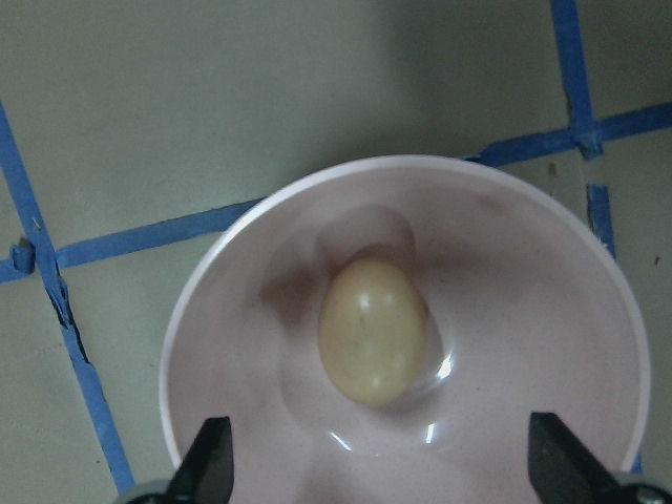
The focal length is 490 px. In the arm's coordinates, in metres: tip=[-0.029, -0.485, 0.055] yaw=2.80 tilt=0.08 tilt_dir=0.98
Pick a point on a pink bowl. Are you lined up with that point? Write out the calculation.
Pink bowl: pixel (538, 330)
Spot straight below the gripper: (373, 397)
Gap right in the picture ~ 0.064 m
Gap up in the picture ~ 0.023 m
Picture right, in the arm's axes = (cos(yaw), sin(yaw)) = (cos(2.80), sin(2.80)) = (-0.942, 0.335)
Picture up, in the arm's axes = (-sin(yaw), cos(yaw)) = (-0.335, -0.942)
Move = gap right * picture right + gap up * picture up = 0.064 * (-0.942, 0.335) + 0.023 * (-0.335, -0.942) = (-0.068, 0.000) m
New position = tip + move = (-0.029, -0.485) + (-0.068, 0.000) = (-0.097, -0.485) m
Distance to move = sqrt((-0.068)**2 + 0.000**2) = 0.068 m
Lined up (within 0.02 m)? 0.068 >= 0.02, so no
